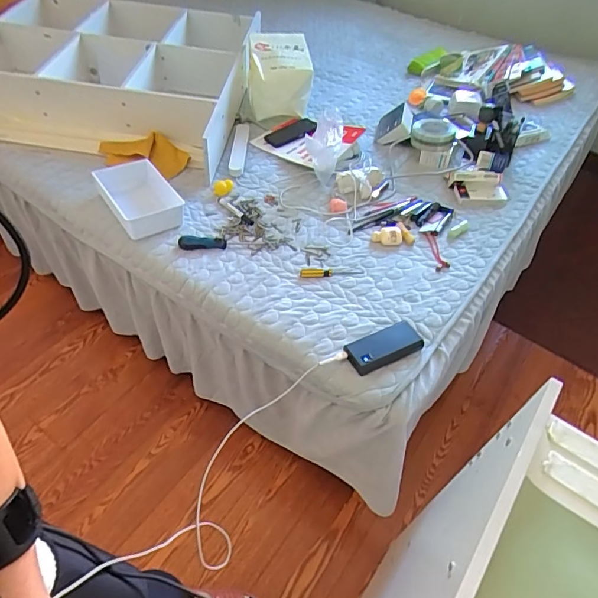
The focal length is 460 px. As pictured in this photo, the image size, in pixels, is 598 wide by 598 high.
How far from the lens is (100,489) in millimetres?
1111

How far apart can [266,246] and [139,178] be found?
0.38 metres

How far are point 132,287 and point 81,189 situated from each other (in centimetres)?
29.0

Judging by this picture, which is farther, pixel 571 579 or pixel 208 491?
pixel 208 491

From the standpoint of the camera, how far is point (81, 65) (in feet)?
4.74

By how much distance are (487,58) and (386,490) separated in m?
1.57

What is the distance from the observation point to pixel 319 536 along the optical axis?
1091 mm

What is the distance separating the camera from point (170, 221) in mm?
1079

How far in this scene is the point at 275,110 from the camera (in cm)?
149.3

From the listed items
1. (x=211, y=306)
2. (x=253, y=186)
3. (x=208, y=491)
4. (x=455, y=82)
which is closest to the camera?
(x=211, y=306)

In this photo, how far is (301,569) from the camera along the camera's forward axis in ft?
3.41

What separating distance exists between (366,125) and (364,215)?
1.607 feet

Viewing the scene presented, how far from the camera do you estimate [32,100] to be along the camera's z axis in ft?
4.16

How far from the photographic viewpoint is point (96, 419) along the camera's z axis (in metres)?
1.24

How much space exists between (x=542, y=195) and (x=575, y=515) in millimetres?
984

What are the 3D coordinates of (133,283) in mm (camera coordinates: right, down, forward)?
(-383, -35, 1067)

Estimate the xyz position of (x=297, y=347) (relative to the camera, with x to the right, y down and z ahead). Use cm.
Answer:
(-0.3, 9.3, 88.2)

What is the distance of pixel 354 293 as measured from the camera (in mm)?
980

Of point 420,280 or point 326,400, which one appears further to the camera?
point 420,280

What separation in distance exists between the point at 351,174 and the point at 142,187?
532mm

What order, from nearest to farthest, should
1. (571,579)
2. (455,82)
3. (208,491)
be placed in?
(571,579)
(208,491)
(455,82)

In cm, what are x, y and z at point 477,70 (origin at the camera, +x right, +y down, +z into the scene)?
(66.2, -84.8, 170.4)

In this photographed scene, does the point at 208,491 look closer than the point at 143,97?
Yes
